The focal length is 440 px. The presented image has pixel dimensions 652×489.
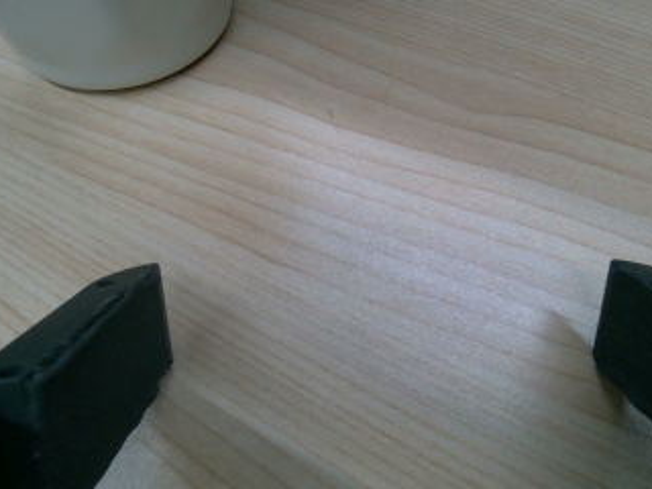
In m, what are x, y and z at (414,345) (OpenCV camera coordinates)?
(0.019, 0.022, 0.095)

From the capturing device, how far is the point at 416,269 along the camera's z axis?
103 mm

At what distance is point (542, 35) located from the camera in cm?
13.9

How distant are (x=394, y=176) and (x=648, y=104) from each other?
8.0cm

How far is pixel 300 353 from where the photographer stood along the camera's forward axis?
3.75 inches

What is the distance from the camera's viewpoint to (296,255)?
0.348ft

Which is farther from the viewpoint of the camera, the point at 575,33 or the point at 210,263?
the point at 575,33

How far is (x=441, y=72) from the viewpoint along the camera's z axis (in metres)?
0.133

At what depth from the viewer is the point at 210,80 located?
133 mm

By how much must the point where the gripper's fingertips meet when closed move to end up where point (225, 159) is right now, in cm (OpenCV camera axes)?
(-4.0, -2.9, 0.8)

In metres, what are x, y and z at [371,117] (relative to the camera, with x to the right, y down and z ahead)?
(0.013, -0.036, 0.125)

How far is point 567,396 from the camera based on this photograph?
8.9 centimetres

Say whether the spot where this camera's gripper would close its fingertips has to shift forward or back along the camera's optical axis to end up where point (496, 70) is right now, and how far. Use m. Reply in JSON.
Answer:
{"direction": "forward", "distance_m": 0.020}

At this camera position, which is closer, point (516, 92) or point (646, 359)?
point (646, 359)

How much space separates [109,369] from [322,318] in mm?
46

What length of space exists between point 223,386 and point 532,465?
0.208 ft

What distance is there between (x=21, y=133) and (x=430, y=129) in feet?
0.374

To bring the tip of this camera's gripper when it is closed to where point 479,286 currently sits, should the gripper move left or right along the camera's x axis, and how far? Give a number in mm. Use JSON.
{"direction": "right", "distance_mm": 22}

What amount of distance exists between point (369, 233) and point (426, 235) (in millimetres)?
14

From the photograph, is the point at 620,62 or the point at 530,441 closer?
the point at 530,441

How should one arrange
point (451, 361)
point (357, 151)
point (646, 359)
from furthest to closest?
point (357, 151), point (451, 361), point (646, 359)

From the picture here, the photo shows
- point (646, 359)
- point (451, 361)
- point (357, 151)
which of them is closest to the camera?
point (646, 359)

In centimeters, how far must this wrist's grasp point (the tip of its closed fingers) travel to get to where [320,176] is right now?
2.9

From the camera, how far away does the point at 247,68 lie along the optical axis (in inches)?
5.32

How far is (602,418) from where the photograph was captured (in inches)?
3.42

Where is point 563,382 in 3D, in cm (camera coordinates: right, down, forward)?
(5.0, 2.9, 9.1)

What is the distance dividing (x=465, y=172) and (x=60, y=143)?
111 millimetres
